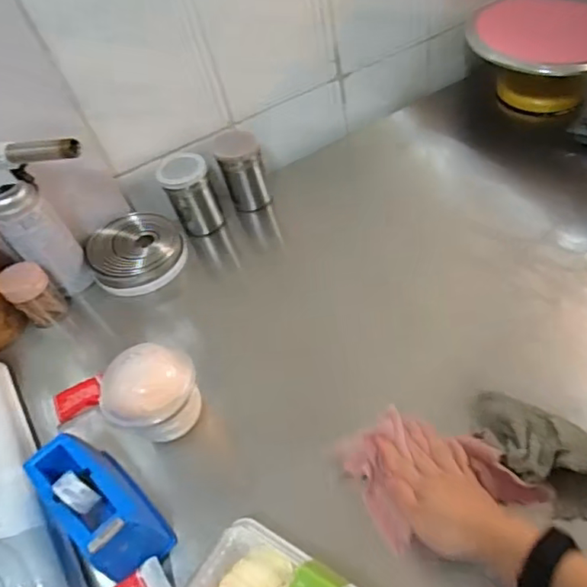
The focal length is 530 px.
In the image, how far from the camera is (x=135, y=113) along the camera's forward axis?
0.743 metres

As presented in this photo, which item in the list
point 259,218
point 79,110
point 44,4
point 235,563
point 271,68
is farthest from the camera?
point 259,218

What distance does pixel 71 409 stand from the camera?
0.683 meters

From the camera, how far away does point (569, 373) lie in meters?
0.567

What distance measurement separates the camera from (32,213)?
2.342ft

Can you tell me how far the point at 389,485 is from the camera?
0.522 meters

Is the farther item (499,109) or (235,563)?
(499,109)

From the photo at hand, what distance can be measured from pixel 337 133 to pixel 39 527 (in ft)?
2.245

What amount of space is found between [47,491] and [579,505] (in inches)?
19.71

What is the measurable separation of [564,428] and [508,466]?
0.226ft

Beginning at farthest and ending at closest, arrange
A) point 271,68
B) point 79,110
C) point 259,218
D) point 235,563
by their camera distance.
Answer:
point 259,218, point 271,68, point 79,110, point 235,563

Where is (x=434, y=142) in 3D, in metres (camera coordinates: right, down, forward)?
(0.276, -0.296, 0.965)

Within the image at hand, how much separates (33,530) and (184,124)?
51.6cm

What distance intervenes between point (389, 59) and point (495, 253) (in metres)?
0.414

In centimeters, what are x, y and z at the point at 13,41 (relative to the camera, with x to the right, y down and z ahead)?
(-29.1, -27.8, 62.3)

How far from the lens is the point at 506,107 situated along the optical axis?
911 mm

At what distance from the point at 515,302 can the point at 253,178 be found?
16.74 inches

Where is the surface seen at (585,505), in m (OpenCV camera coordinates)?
(0.292, 0.208, 0.496)

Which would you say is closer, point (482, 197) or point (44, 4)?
point (44, 4)

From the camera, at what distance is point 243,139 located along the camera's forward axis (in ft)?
2.506

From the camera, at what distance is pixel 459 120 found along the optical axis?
97.2 centimetres

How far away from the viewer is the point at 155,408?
58.4 cm

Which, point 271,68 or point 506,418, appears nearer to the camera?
point 506,418
